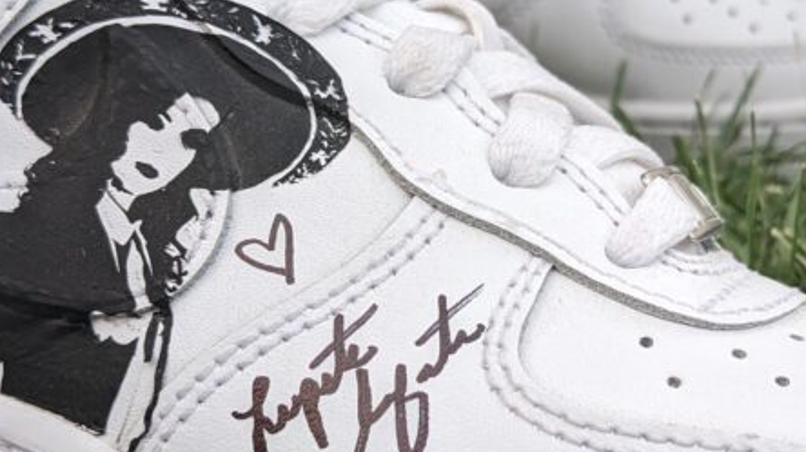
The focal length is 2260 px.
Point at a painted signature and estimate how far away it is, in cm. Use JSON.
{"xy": [365, 382], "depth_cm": 34.1}
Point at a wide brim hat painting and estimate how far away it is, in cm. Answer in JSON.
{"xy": [173, 66], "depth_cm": 35.1}
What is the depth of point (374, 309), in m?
0.344
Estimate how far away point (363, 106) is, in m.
0.353
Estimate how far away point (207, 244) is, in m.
0.348
